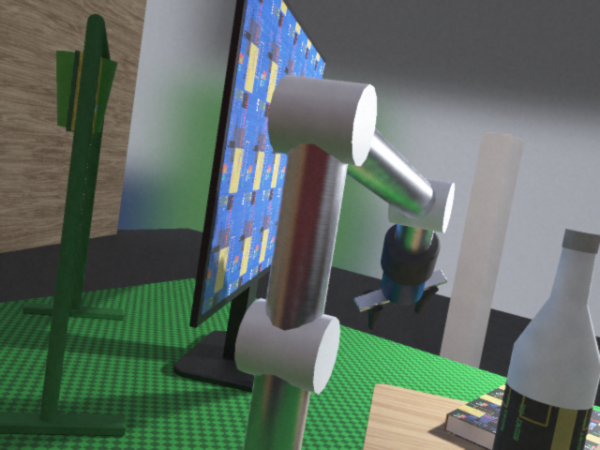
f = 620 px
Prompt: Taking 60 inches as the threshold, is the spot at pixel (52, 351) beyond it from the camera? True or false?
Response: false

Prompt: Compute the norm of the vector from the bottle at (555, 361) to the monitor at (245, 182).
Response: approximately 15.1 inches

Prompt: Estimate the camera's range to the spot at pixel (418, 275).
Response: approximately 29.7 inches

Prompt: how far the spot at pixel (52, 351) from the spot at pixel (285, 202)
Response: approximately 13.7 inches

